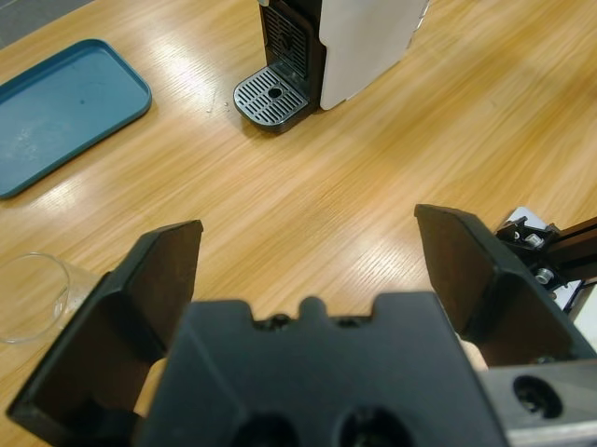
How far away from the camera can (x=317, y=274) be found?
12.68 inches

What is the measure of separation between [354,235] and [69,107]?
16.41 inches

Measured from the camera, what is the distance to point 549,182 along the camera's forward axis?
1.260ft

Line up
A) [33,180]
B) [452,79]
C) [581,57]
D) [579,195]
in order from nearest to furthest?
[33,180] < [579,195] < [452,79] < [581,57]

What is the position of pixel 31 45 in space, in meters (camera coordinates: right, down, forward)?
(-0.417, -0.300, 0.396)

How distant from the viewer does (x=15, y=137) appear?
0.347m

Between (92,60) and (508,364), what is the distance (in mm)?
565

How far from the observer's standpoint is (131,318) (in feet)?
0.251

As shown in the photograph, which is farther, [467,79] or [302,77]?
[467,79]

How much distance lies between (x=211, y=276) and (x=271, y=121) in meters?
0.207

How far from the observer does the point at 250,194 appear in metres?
0.348

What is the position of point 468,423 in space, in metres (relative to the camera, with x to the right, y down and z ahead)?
(0.023, 0.026, 0.039)

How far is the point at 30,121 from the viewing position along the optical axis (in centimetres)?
35.5

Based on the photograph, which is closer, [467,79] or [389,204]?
[389,204]

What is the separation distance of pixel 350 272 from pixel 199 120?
0.286 meters

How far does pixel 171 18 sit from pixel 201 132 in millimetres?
228

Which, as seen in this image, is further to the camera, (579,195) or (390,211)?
(579,195)

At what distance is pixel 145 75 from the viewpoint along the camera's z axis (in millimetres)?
393

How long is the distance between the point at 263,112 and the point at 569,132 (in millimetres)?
465

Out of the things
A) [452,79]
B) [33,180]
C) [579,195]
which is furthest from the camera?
[452,79]

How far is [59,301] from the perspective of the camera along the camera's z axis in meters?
0.294

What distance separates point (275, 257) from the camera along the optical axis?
1.067 feet

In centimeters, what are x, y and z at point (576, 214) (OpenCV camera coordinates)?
(37.0, -3.7, 37.1)
